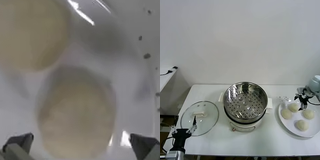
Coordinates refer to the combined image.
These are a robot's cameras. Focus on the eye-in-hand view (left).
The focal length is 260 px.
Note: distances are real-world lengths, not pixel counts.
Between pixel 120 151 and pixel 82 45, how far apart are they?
127 millimetres

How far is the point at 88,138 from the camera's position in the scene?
285mm

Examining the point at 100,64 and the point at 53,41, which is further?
the point at 100,64

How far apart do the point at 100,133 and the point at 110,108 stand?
3.0 cm

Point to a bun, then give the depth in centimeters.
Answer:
[76,112], 27.9 centimeters

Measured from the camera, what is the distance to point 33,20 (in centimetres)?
24.1

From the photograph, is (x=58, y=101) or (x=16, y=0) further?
(x=58, y=101)

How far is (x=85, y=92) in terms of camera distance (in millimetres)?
281

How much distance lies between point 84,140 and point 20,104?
0.262ft

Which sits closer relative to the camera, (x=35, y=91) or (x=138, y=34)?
(x=35, y=91)

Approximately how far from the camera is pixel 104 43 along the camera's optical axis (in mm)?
276

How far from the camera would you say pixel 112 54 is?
279mm

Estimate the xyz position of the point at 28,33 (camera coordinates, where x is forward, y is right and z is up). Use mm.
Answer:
(239, -48, 43)

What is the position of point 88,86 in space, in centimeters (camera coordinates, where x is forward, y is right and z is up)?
(28.2, 0.9, -0.7)

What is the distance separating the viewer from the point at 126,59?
281 millimetres

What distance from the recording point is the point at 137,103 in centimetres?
29.0

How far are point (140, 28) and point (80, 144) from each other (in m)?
0.149

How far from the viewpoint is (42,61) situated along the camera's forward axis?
0.251 meters
